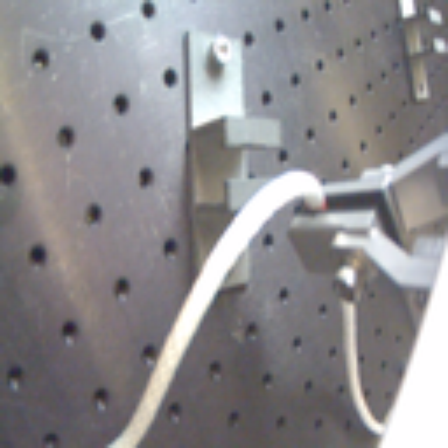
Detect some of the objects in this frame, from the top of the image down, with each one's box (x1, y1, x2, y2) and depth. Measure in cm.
1. small metal bracket: [399, 0, 448, 102]; 27.3 cm
2. gray metal bracket: [186, 32, 280, 290]; 13.5 cm

